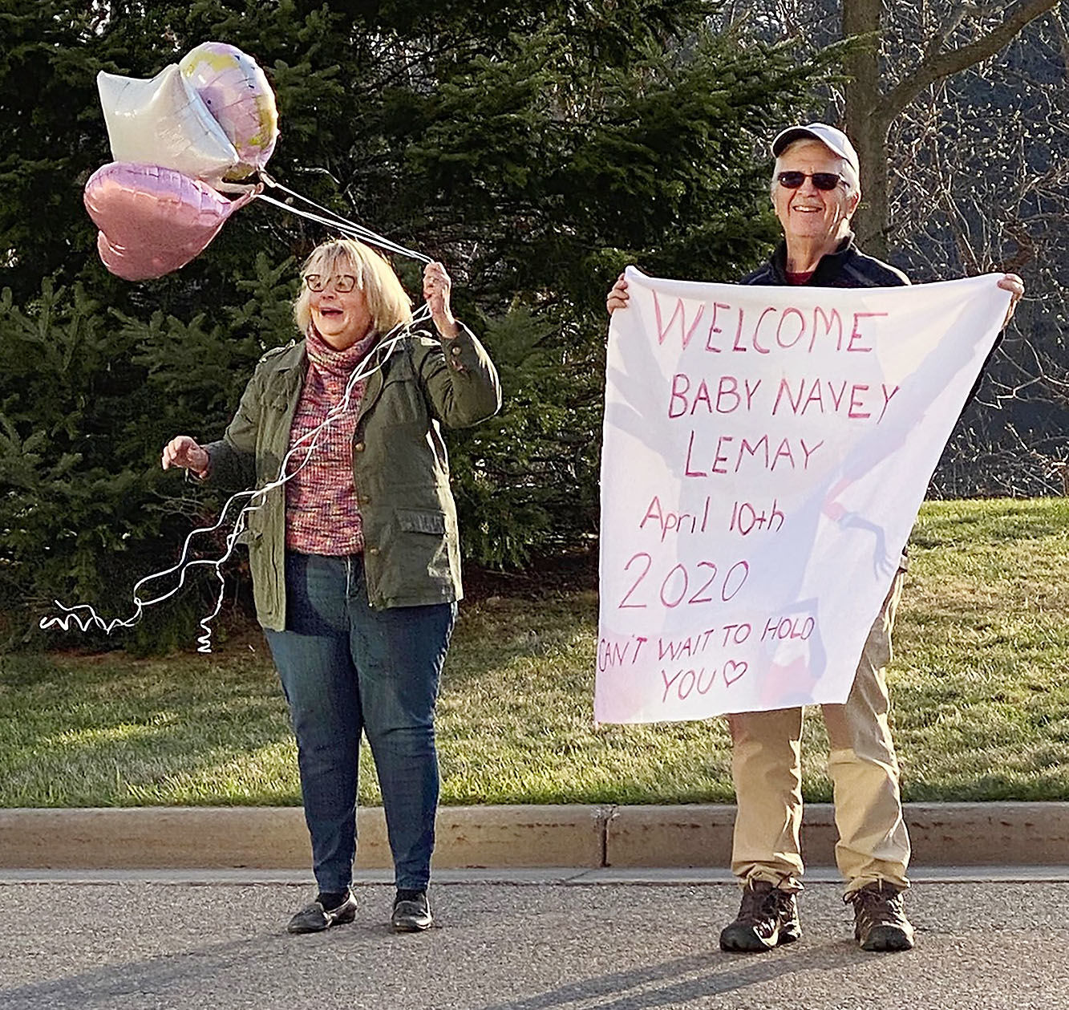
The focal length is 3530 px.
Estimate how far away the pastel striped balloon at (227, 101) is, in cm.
998.4
